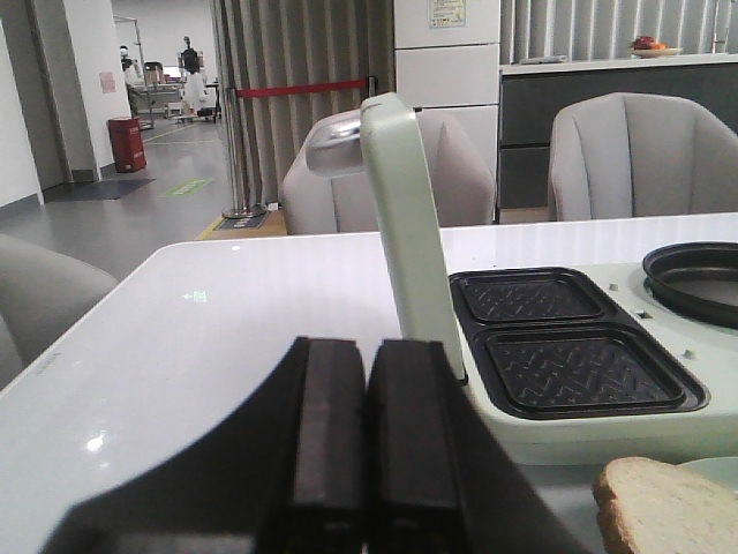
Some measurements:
Which object has the greater depth, point (x=248, y=349) or point (x=438, y=263)?
Answer: point (x=248, y=349)
Which object has the greater depth, point (x=713, y=376) or point (x=268, y=414)?
Answer: point (x=713, y=376)
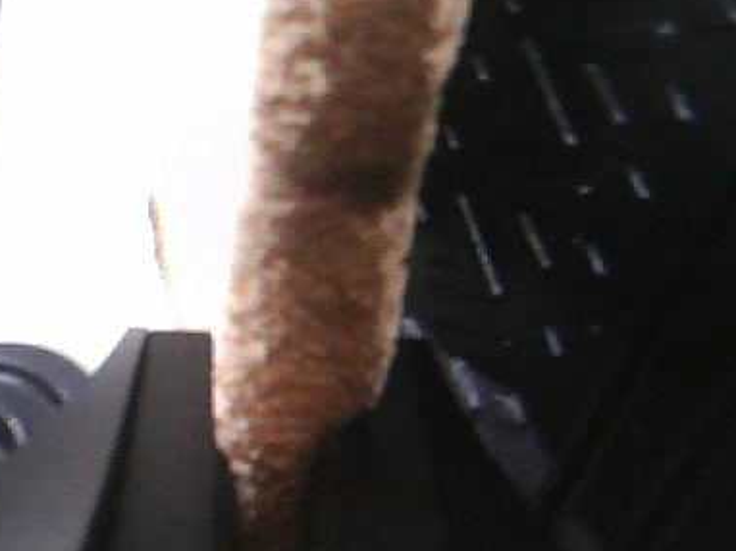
Which object has the greater depth, point (x=332, y=10) or point (x=586, y=372)?
Answer: point (x=586, y=372)
Which object has the greater depth, point (x=203, y=91) or point (x=320, y=81)?
Answer: point (x=203, y=91)
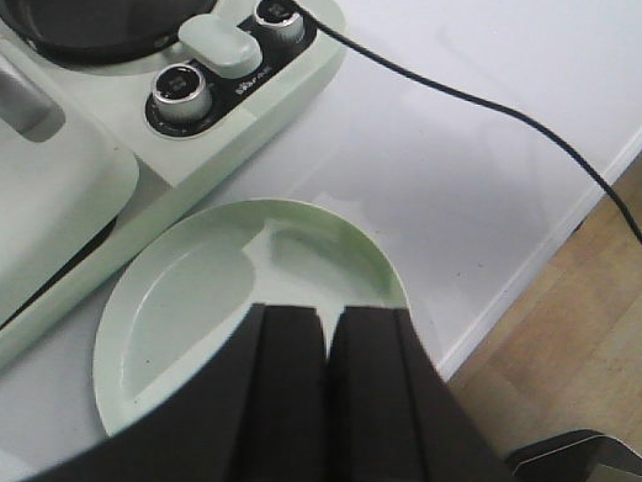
Which object has the greater depth, point (x=157, y=429) or point (x=601, y=387)?
Answer: point (x=601, y=387)
Which object has the greater depth, point (x=392, y=83) or point (x=28, y=98)?
Answer: point (x=392, y=83)
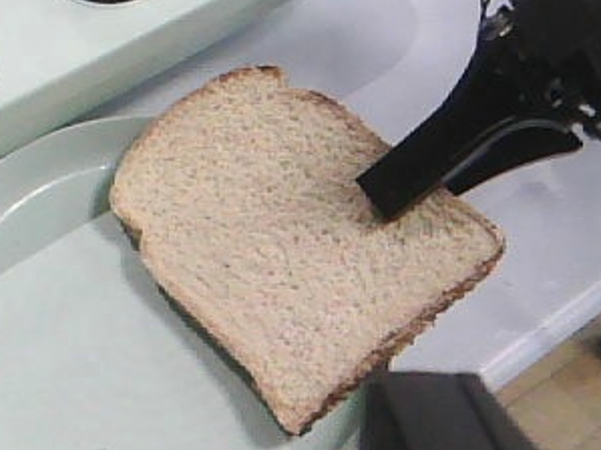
Which object has the greater depth, point (x=61, y=207) or point (x=561, y=61)?
Answer: point (x=61, y=207)
Which object has the greater depth, point (x=344, y=95) or point (x=91, y=430)?
Answer: point (x=344, y=95)
